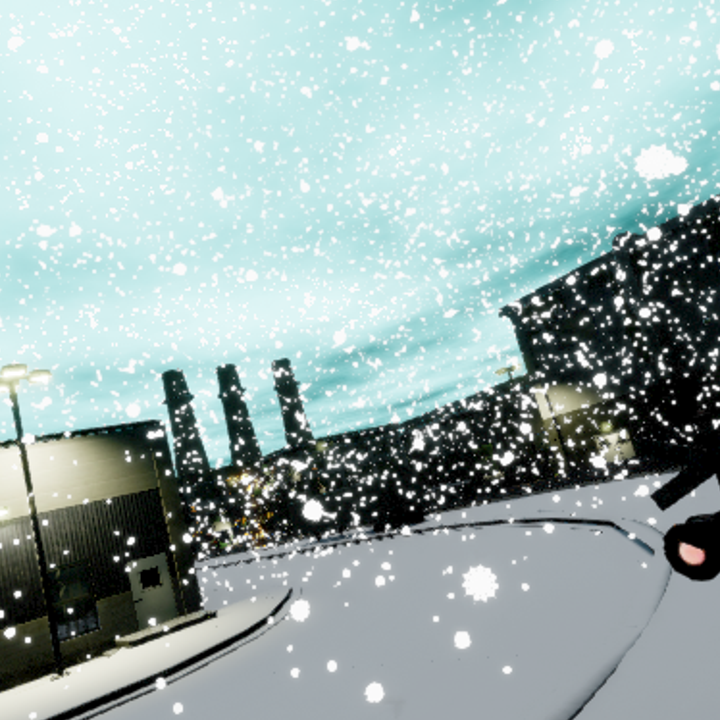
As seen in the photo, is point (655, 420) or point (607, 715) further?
point (655, 420)

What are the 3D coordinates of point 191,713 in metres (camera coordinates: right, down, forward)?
(-3.24, 6.84, 11.58)

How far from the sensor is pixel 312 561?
37.5m

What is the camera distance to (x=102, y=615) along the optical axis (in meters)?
21.7

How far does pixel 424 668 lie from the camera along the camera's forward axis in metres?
10.5

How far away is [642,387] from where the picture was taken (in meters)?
47.6

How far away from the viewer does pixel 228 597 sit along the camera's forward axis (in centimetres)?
2729

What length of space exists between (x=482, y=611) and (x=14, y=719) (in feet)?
36.1

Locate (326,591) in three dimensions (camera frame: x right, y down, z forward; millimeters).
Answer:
(-1272, 8787, 22782)

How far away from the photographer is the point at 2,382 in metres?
21.4

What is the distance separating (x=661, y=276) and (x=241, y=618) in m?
39.6

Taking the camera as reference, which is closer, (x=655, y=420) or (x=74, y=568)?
(x=74, y=568)

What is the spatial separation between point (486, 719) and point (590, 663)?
5.07 ft

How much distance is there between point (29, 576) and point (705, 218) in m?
45.1

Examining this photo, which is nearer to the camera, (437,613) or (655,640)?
(655,640)

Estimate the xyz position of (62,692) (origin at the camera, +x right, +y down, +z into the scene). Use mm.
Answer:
(-7745, 8698, 15659)

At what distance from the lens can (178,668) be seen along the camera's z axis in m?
15.4

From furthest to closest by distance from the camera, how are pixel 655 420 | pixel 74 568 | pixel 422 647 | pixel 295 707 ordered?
1. pixel 655 420
2. pixel 74 568
3. pixel 422 647
4. pixel 295 707

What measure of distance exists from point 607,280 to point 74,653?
44.0 m

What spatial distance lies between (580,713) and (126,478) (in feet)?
67.7

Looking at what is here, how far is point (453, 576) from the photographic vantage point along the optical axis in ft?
61.7

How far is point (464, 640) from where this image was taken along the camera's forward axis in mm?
6486

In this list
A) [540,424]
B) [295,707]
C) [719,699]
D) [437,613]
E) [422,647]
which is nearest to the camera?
[719,699]
